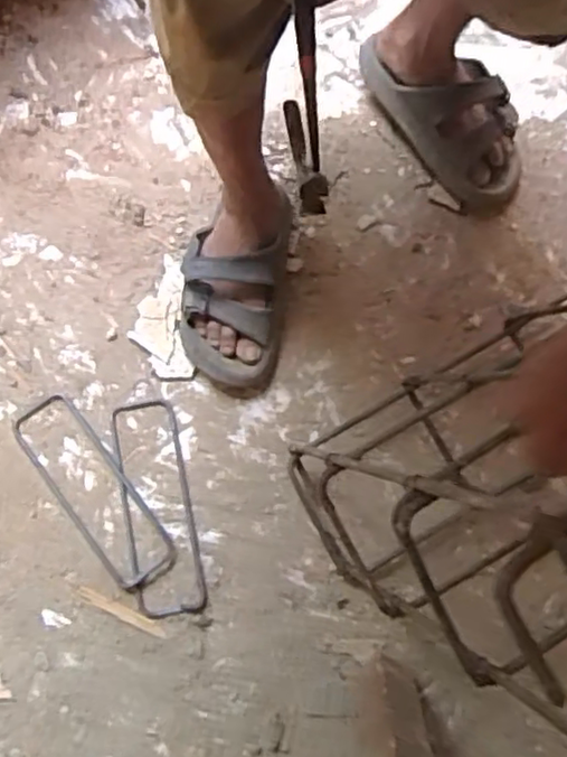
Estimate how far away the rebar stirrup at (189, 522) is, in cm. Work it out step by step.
Opposite edges: (142, 401), (176, 615)
True span ≈ 24.5 cm
Apparent span = sqrt((176 - 142)^2 + (615 - 401)^2) = 217 px
Focal length ≈ 730 px
Depth = focal length * true span / apparent span = 730 * 24.5 / 217 = 82.4 cm
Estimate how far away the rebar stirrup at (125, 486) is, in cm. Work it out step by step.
Opposite edges: (32, 405), (156, 578)
True span ≈ 24.4 cm
Apparent span = sqrt((156 - 32)^2 + (578 - 405)^2) = 213 px
Depth = focal length * true span / apparent span = 730 * 24.4 / 213 = 83.6 cm
